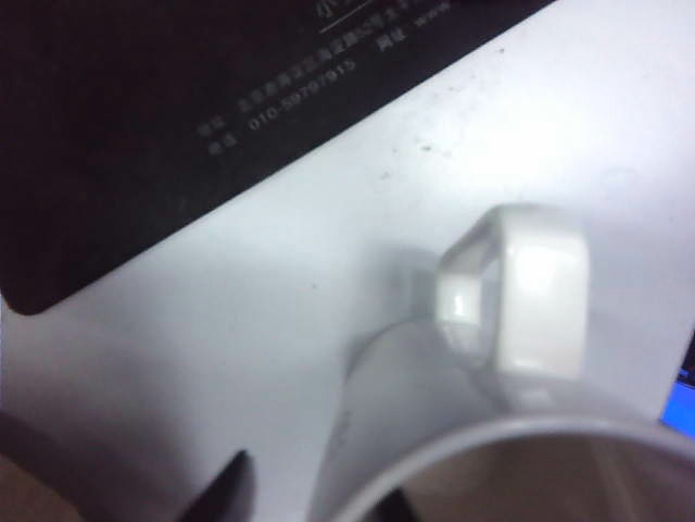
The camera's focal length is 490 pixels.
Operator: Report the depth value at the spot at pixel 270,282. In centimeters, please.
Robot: That's 18.5 centimeters.
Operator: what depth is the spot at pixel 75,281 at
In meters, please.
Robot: About 0.184 meters.
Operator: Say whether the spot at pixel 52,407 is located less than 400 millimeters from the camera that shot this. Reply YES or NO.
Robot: YES.
